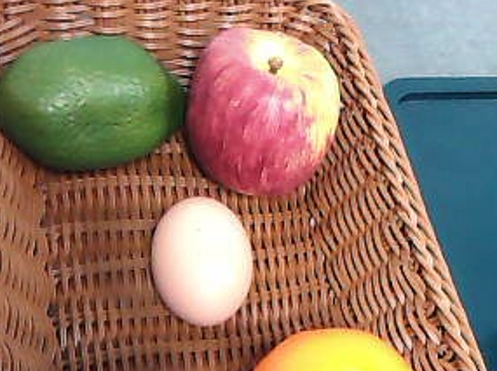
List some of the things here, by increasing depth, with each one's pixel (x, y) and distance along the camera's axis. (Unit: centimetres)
- egg: [201, 251], 33.6 cm
- red apple: [264, 107], 34.7 cm

